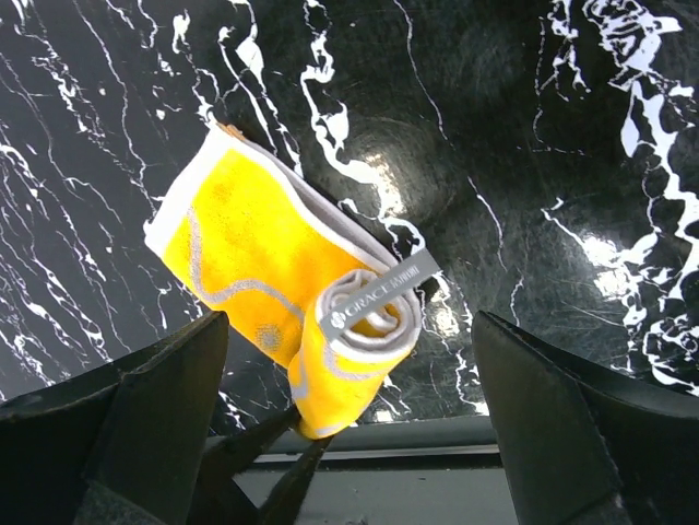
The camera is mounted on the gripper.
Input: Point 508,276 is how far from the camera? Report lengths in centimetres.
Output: Around 22.9 centimetres.
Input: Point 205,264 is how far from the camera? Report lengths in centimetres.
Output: Around 28.8 centimetres.
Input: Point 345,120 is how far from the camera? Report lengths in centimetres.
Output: Around 22.8 centimetres.
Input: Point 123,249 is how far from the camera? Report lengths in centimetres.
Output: Around 34.0 centimetres.
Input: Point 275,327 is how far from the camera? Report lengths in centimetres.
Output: Around 29.4 centimetres.
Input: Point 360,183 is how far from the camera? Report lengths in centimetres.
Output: Around 23.9 centimetres.
